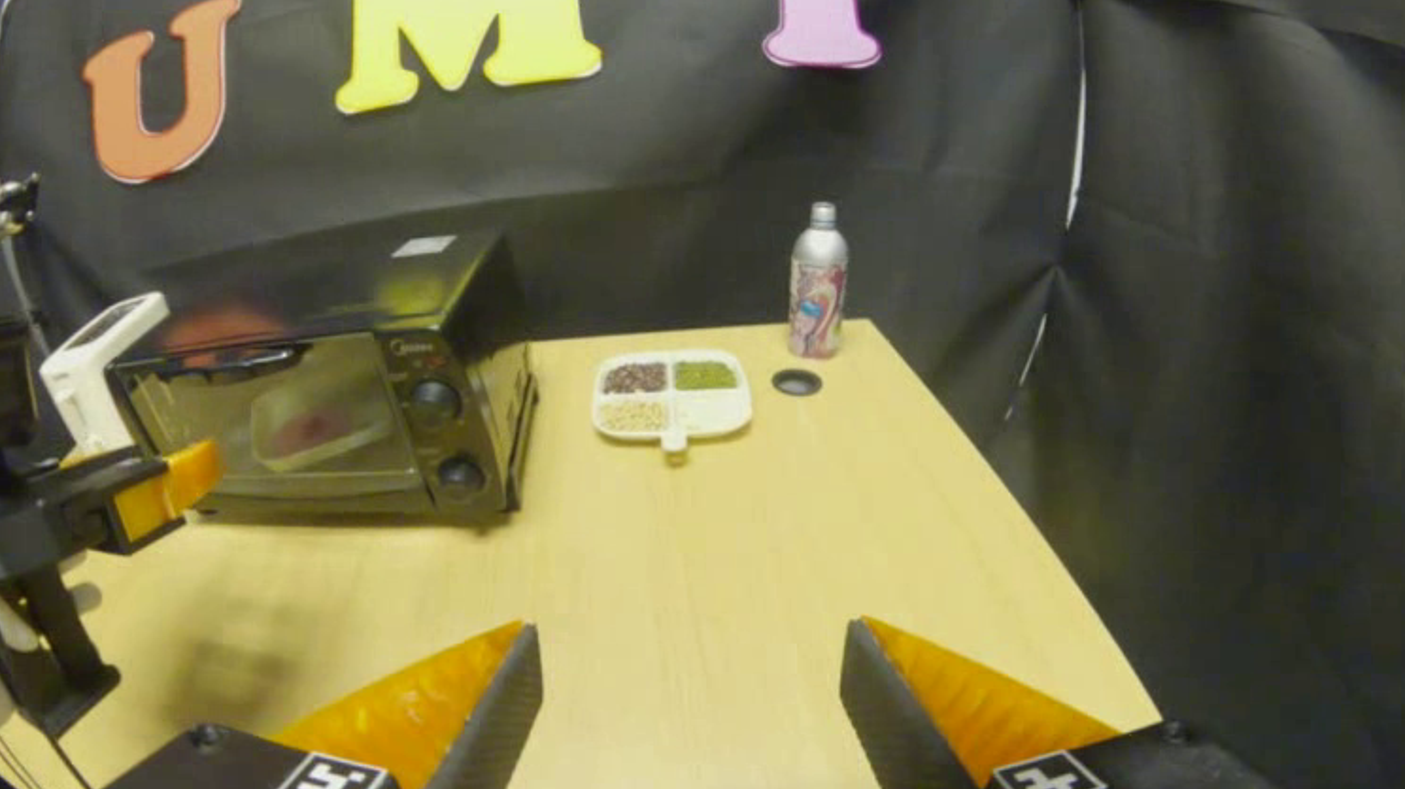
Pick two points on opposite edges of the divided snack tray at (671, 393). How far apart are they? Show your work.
True size ~ 15.6 cm
Edge pixels: (593, 401), (750, 401)
Apparent size = 750 - 593 = 157 px
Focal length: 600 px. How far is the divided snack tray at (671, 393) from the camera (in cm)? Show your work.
Depth = focal length * true size / apparent size = 600 * 15.6 / 157 = 59.6 cm
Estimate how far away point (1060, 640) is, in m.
0.328
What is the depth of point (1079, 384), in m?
0.799
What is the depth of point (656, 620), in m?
0.380
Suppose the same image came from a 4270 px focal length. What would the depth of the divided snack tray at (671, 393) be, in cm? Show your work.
Depth = focal length * true size / apparent size = 4270 * 15.6 / 157 = 424.3 cm
